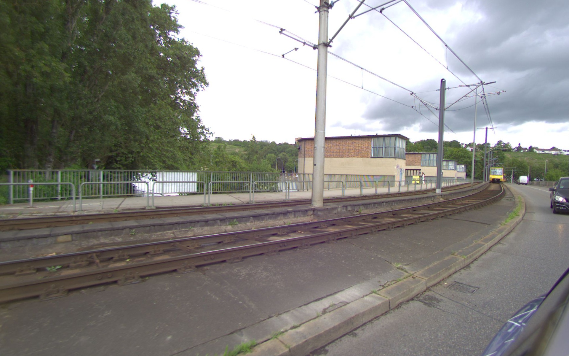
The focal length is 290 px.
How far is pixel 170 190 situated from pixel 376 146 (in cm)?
2519

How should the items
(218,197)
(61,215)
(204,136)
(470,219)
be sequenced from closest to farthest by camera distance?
(61,215) → (470,219) → (218,197) → (204,136)

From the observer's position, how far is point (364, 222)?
843cm

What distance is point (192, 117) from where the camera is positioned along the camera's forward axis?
35.4m

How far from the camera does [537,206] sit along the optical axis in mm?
14654

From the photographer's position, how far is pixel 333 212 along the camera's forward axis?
31.8ft

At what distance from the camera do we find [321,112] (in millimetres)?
9752

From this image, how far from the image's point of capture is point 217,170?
51.7 ft

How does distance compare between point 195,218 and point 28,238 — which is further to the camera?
point 195,218

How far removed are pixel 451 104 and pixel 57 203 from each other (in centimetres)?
2065

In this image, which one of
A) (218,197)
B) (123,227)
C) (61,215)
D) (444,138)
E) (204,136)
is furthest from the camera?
(204,136)

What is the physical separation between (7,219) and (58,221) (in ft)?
6.22

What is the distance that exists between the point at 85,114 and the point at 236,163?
898 centimetres

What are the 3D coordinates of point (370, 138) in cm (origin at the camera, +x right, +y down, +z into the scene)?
(1026, -391, 3347)

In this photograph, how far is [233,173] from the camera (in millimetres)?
16897

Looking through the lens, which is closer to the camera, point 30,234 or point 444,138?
point 30,234

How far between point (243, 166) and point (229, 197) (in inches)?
164

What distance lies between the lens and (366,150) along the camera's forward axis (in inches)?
1328

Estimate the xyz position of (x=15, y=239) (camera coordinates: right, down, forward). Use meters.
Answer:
(-4.63, 1.09, 5.13)

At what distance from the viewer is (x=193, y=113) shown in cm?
3947

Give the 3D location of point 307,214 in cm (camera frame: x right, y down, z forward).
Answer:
(83, 120, 918)

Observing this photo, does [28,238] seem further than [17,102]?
No

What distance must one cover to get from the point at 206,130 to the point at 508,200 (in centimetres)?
2867
